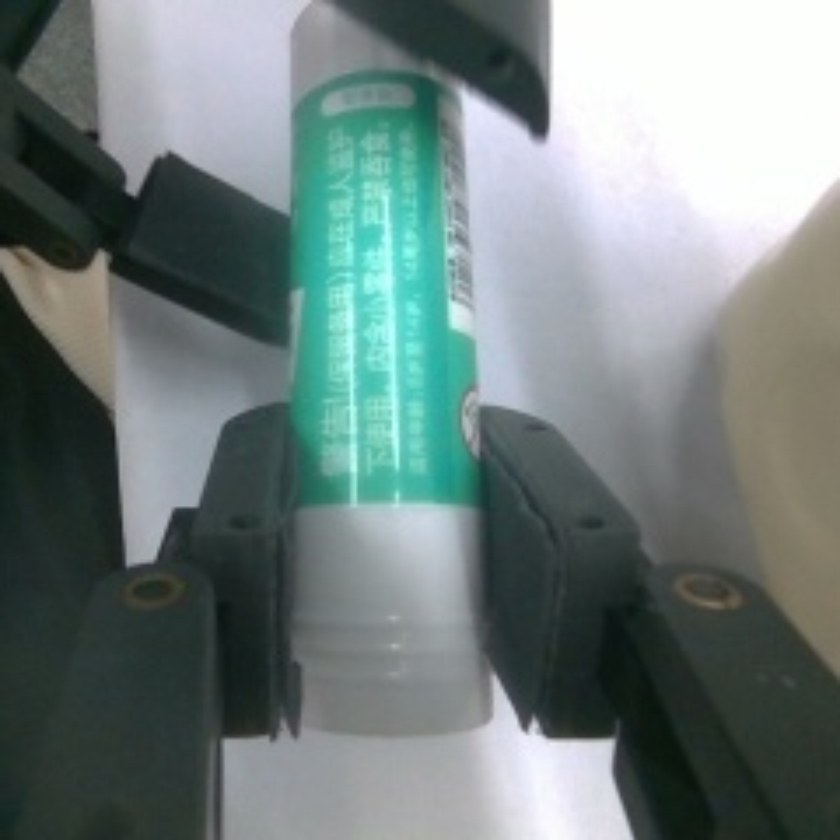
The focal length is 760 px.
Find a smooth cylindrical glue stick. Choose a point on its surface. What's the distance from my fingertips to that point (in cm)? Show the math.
Where the fingertips would meet: at (373, 477), depth ≈ 11.2 cm
Smooth cylindrical glue stick: at (390, 600), depth ≈ 7.7 cm
Forward = object depth - fingertip depth = 7.7 - 11.2 = -3.5 cm
Right of the fingertips ≈ -0.1 cm
Down from the fingertips ≈ 1.0 cm
Straight-line distance = sqrt(forward^2 + right^2 + down^2) = sqrt((-3.5)^2 + (-0.1)^2 + 1.0^2) = 3.6 cm
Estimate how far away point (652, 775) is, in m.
0.061
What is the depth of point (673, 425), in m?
0.148
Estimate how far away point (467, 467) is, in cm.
8.3
